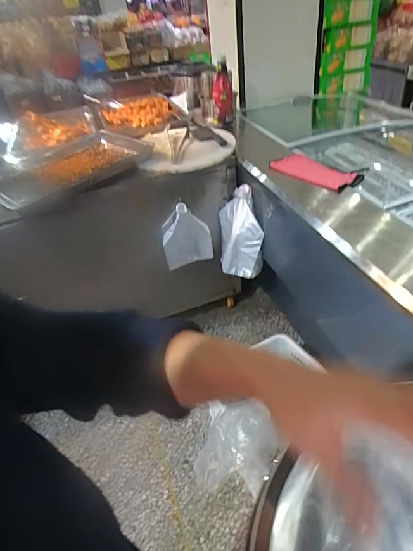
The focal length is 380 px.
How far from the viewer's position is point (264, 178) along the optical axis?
4.508 ft

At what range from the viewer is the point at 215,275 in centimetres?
163.1

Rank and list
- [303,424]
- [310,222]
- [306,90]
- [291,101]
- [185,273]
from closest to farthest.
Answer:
[303,424], [310,222], [185,273], [291,101], [306,90]

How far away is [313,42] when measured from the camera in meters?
2.047

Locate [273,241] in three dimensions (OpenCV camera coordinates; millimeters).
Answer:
(260, -131, 1476)

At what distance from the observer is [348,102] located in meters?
2.088

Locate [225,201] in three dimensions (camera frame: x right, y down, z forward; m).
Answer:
(0.079, -0.303, 1.559)

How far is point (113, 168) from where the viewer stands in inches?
58.93

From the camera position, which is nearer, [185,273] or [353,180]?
[353,180]

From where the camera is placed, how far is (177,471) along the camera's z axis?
1.388 meters

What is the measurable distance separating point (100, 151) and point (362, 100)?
146.0 cm

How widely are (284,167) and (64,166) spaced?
34.96 inches

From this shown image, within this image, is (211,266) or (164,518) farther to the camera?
(211,266)

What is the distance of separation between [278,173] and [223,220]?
32.6cm

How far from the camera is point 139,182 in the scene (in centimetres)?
147.9

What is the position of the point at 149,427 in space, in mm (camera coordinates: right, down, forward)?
(-232, 614, 1550)

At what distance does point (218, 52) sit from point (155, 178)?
998 millimetres

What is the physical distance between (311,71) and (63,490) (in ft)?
8.055

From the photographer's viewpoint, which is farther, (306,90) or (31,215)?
(306,90)

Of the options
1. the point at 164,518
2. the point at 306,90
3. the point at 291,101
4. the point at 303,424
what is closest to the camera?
the point at 303,424

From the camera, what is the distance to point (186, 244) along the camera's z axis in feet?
5.209

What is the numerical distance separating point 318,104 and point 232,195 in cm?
102.8

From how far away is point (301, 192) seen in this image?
49.67 inches
